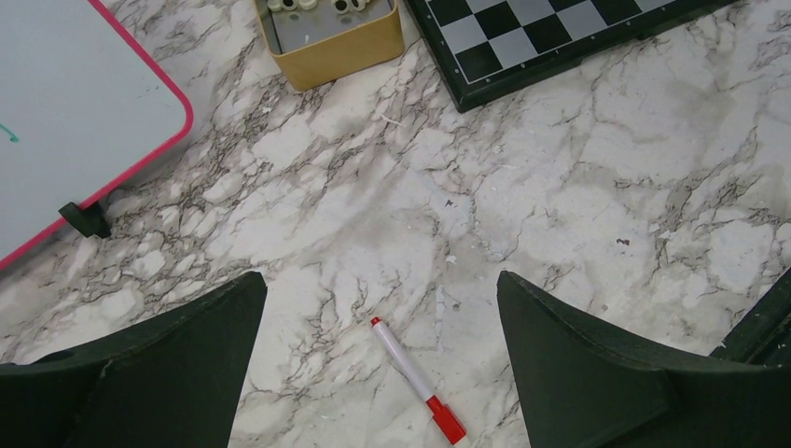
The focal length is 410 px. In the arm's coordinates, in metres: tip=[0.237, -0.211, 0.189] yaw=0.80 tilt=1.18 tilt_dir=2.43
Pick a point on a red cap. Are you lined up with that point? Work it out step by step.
Red cap: at (449, 424)
Going straight down, the gripper lands at: (418, 320)
Offset right in the picture ≈ 0.020 m
Offset up in the picture ≈ -0.072 m
Picture right, in the arm's axes = (cos(yaw), sin(yaw)) = (cos(0.80), sin(0.80)) = (0.697, 0.717)
Picture up, in the arm's axes = (-sin(yaw), cos(yaw)) = (-0.717, 0.697)
Move = offset right × picture right + offset up × picture up = 0.020 × (0.697, 0.717) + (-0.072) × (-0.717, 0.697) = (0.066, -0.036) m
New position = tip + move = (0.237, -0.211) + (0.066, -0.036) = (0.303, -0.247) m
Length of the move = √(0.066² + (-0.036)²) = 0.075 m
Lined up (within 0.02 m)? 0.075 ≥ 0.02, so no
